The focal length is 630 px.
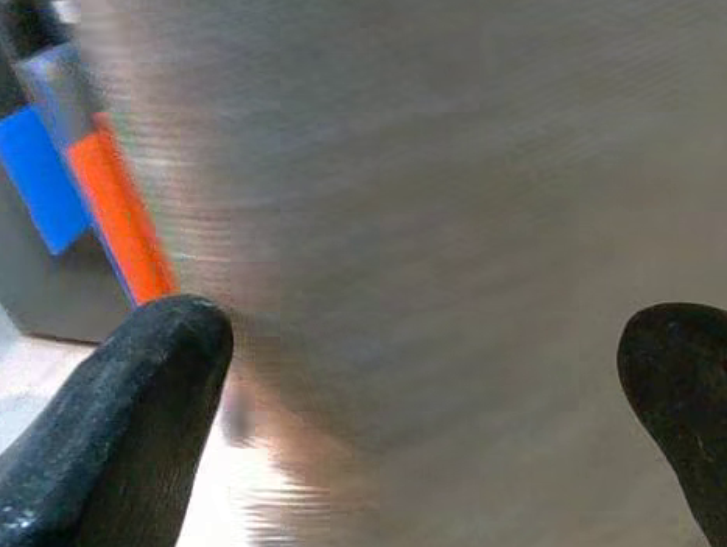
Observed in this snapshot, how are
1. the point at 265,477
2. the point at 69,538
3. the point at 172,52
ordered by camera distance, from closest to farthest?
the point at 69,538 < the point at 172,52 < the point at 265,477

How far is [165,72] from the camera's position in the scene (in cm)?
8.2

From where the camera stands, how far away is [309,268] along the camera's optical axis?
0.343 ft

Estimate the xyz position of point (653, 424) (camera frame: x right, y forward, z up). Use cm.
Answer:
(4.4, 9.4, -2.3)

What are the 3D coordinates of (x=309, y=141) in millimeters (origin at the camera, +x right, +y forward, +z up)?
(-8, 95, 20)

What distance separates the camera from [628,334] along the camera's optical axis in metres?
0.101

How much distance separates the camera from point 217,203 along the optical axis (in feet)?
0.307

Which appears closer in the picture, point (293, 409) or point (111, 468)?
point (111, 468)

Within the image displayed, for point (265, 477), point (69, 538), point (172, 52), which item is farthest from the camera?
point (265, 477)

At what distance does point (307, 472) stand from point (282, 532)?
1.3 centimetres

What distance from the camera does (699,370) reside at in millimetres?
81

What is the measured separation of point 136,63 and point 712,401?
8.4cm

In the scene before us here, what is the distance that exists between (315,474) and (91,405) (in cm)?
5.7

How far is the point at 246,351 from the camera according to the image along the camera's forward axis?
101mm

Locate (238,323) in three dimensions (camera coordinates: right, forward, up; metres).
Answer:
(-0.020, 0.101, -0.008)

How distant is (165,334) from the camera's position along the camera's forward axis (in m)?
0.087

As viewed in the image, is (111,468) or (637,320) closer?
(111,468)

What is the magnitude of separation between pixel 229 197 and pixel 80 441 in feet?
0.139

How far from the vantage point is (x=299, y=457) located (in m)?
0.118

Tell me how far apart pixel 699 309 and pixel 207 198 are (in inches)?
2.91

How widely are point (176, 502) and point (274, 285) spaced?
3.7 cm

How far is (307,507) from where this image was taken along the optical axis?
0.399ft

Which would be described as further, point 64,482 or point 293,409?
point 293,409
